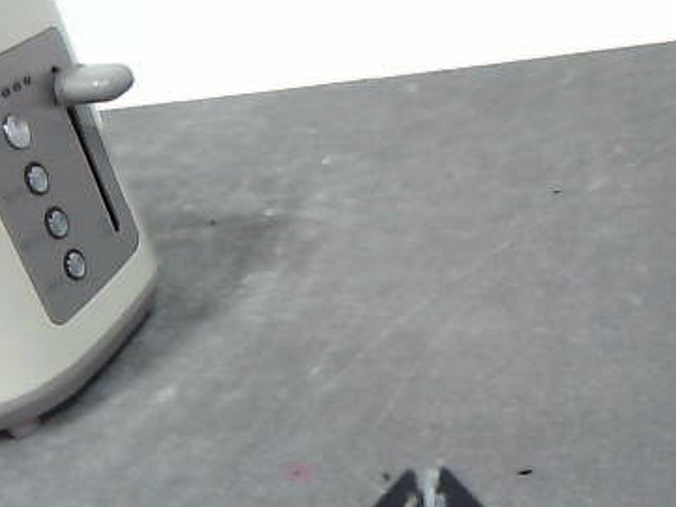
the spot at pixel (347, 120) observed depth = 0.694 meters
depth reading for the spot at pixel (643, 55) = 0.684 meters
true distance the spot at pixel (94, 148) to the spot at pixel (643, 55) = 0.465 meters
the spot at pixel (94, 148) distance to camera = 0.413 meters
distance camera to the spot at pixel (77, 107) = 0.400 meters
the spot at pixel (66, 158) depth = 0.393 meters
camera depth of the spot at pixel (294, 406) = 0.364 meters
the spot at pixel (14, 341) camera range = 0.367 meters
